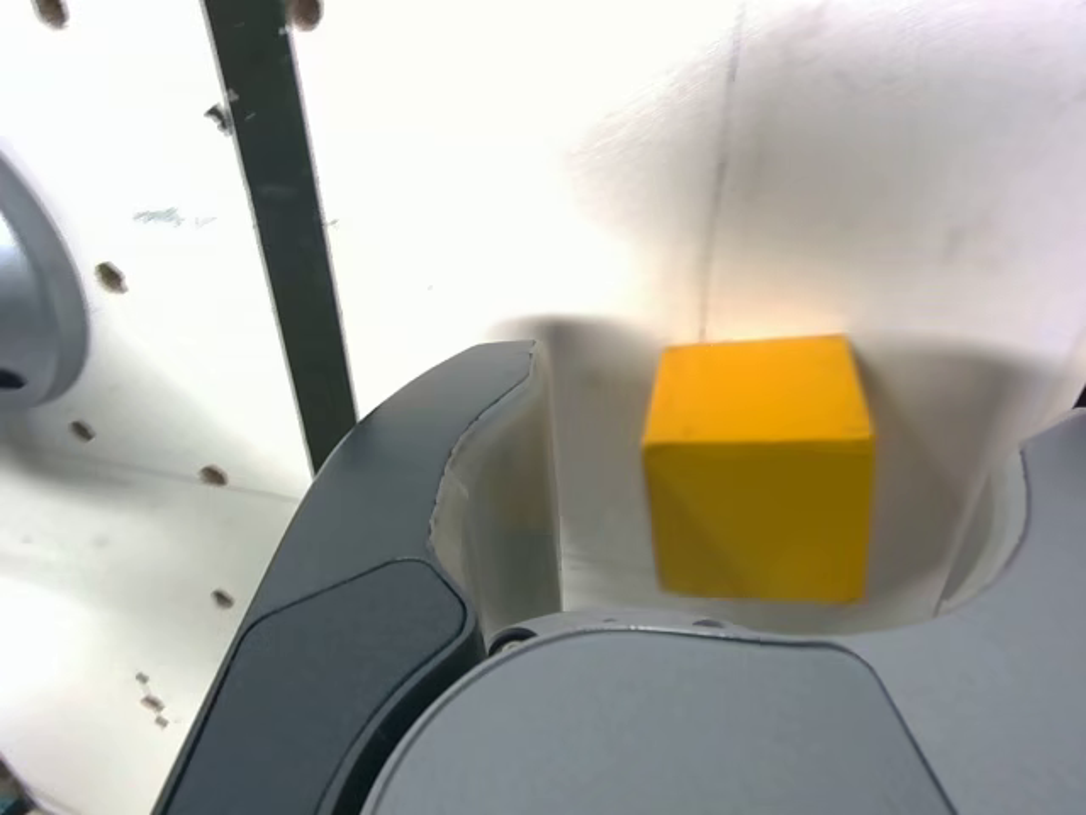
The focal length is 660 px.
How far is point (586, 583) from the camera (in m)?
0.20
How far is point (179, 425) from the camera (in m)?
0.21
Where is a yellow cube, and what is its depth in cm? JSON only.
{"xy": [757, 508], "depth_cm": 12.3}
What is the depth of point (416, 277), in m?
0.16
